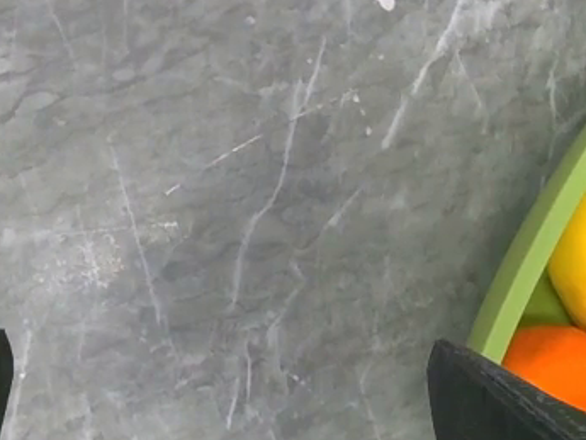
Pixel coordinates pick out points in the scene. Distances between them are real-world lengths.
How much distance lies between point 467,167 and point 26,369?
228 mm

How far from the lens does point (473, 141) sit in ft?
1.165

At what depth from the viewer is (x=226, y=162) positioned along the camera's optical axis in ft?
1.120

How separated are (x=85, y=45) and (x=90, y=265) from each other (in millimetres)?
101

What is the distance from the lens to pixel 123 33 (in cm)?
33.6

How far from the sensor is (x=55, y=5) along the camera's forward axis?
13.09 inches

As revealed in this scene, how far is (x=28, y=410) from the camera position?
32.9 centimetres

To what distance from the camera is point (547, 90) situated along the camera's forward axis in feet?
1.179

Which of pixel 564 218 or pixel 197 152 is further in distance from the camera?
pixel 197 152

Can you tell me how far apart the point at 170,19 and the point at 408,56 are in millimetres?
112

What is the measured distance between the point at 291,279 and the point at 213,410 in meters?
0.072

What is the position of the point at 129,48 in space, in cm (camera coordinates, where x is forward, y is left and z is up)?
(33.6, 7.5, 7.8)

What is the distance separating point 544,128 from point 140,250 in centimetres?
20.0

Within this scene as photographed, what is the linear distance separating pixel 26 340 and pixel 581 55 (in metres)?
0.294

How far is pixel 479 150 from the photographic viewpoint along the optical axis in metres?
0.355

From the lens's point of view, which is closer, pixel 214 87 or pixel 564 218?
pixel 564 218

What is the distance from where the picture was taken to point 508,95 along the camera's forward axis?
0.357 meters

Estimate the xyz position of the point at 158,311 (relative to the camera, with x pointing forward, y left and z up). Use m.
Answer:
(0.337, 0.063, -0.043)

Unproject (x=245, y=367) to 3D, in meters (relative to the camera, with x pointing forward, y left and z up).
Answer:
(0.342, 0.023, -0.070)

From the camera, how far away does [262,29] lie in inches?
13.53

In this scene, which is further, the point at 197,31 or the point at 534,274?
the point at 197,31
